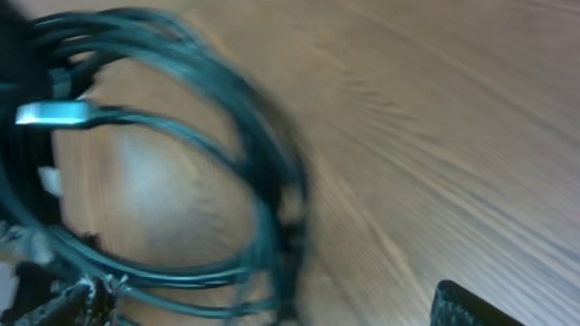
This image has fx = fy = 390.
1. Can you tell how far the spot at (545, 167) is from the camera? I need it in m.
Close to 0.404 m.
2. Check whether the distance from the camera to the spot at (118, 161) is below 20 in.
No
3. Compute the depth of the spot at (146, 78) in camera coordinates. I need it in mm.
I'd say 814 mm.
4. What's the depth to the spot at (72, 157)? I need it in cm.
Roughly 78.4 cm.
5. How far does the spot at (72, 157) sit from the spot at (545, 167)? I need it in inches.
About 31.9 in apart.
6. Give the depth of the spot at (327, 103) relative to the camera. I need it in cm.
Close to 56.9 cm.
